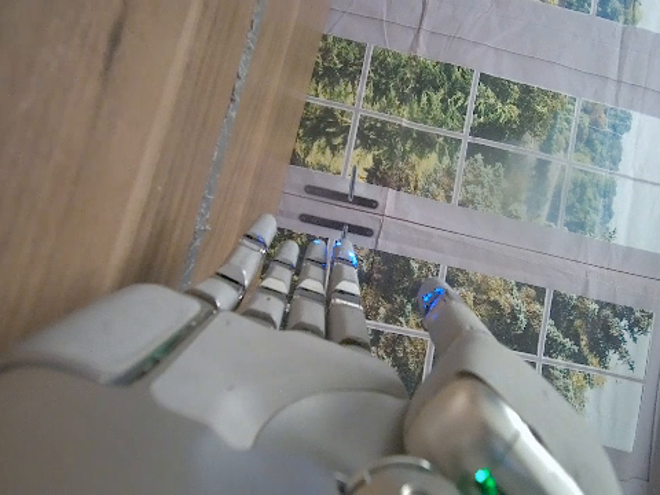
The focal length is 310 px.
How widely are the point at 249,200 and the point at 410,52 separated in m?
0.40

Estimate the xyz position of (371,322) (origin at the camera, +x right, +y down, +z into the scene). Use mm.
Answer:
(71, 114, 498)

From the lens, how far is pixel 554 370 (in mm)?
493

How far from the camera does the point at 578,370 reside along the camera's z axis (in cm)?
49.4

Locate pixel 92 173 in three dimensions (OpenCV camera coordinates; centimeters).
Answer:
(-9.8, -2.8, 13.8)

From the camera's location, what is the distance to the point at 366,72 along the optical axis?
0.54 m

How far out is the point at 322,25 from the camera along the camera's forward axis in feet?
1.72

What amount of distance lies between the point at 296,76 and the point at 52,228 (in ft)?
1.24

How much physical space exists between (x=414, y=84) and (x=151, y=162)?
0.49m

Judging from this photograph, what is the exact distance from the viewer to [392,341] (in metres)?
0.49

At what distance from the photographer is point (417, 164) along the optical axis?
522 mm

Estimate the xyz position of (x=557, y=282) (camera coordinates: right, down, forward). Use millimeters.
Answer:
(399, 57, 504)

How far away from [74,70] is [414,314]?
473mm

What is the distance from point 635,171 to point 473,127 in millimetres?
308

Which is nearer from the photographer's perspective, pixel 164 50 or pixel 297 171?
pixel 164 50

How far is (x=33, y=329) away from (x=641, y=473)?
0.82 meters

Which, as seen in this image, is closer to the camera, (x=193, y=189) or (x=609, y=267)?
(x=193, y=189)

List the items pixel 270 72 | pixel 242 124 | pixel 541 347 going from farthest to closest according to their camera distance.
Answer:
pixel 541 347, pixel 270 72, pixel 242 124

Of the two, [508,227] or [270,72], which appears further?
[508,227]

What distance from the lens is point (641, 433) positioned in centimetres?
48.5

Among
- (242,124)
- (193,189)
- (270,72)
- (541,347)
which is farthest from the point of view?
(541,347)

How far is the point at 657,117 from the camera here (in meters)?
0.52

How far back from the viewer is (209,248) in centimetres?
27.4
